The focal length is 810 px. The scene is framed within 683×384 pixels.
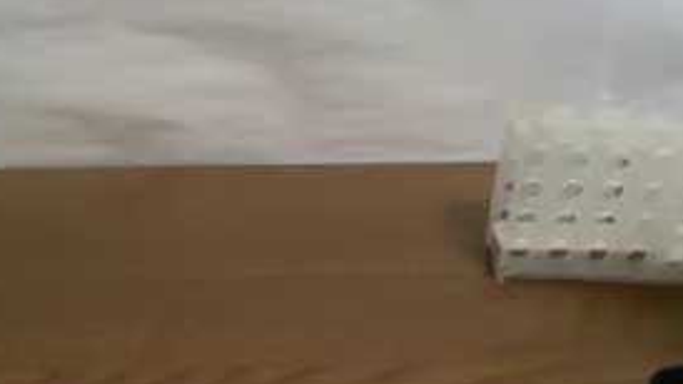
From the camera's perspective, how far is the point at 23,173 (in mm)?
602

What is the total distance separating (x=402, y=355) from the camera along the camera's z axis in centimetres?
42.0

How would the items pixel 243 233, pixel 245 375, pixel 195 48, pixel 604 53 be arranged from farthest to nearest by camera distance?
1. pixel 604 53
2. pixel 195 48
3. pixel 243 233
4. pixel 245 375

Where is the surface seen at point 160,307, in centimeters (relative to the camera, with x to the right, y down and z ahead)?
(-10.2, 6.5, 44.4)

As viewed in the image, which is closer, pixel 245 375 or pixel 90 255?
pixel 245 375

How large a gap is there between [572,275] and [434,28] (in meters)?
0.215

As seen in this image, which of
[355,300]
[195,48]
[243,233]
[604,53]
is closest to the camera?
[355,300]

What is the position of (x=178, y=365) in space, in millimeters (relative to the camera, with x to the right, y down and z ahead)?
(-83, 88, 399)

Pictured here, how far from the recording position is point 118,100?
1.982 ft

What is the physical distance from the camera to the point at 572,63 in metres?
0.641

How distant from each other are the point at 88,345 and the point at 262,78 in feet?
0.892

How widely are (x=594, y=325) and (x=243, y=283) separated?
19.7 centimetres

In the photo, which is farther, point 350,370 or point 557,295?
point 557,295

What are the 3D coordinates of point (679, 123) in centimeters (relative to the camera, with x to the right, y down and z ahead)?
(18.8, -3.7, 49.1)

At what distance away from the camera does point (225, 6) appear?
0.587 metres

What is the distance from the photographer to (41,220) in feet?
1.742

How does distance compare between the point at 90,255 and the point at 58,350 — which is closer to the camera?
the point at 58,350

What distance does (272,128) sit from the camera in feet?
2.066

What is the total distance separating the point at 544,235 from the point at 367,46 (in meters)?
0.208

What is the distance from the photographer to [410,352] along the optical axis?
42.3 cm

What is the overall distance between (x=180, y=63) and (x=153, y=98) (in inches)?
1.35

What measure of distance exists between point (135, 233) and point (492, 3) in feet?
0.995

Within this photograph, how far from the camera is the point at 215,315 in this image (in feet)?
1.452
